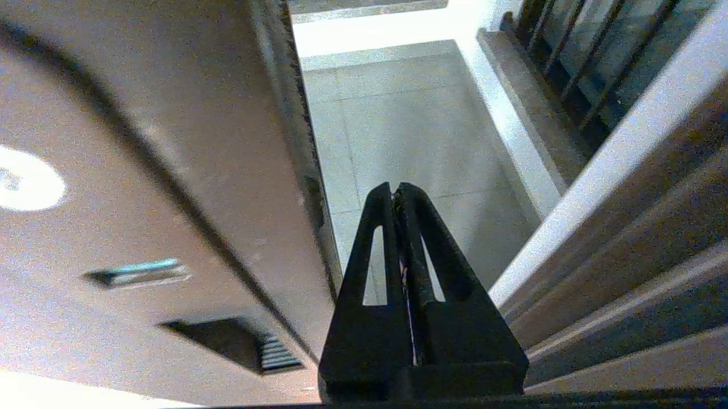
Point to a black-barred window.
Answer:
(574,51)

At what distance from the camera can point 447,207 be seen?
1381 millimetres

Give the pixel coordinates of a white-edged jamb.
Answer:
(597, 182)
